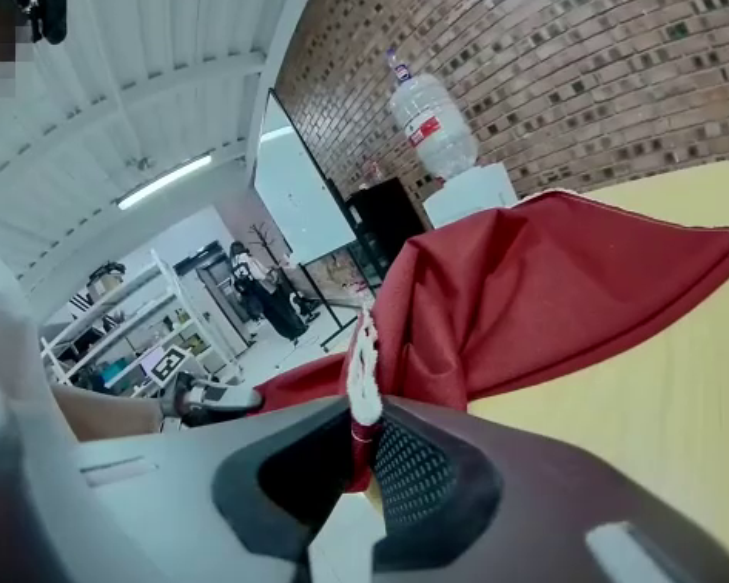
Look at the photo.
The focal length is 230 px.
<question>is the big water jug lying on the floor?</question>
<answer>no, it's sitting upside down on top of a white dispenser.</answer>
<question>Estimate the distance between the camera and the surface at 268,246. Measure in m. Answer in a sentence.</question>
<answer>It's roughly 3.68m from the lens.</answer>
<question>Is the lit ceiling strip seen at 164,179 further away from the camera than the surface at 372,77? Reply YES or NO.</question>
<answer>YES</answer>
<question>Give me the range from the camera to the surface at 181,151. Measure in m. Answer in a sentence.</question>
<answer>It's roughly 2.27m from the lens.</answer>
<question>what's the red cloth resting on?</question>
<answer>a pale yellow tabletop</answer>
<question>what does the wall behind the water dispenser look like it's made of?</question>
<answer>it looks like it's made of brick.</answer>
